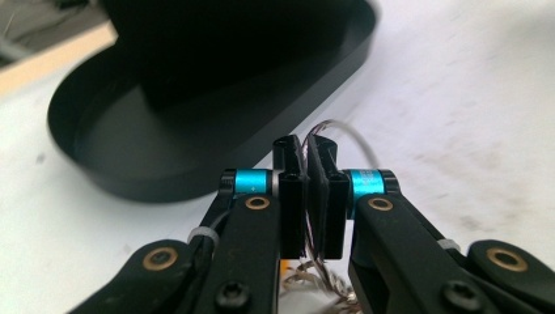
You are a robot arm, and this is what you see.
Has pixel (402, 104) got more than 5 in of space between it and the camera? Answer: Yes
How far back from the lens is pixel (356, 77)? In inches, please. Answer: About 9.8 in
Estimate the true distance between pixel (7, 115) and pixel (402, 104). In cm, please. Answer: About 31.7 cm
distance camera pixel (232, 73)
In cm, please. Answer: About 23.6 cm
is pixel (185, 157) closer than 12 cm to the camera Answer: No
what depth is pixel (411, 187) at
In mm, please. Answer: About 183 mm
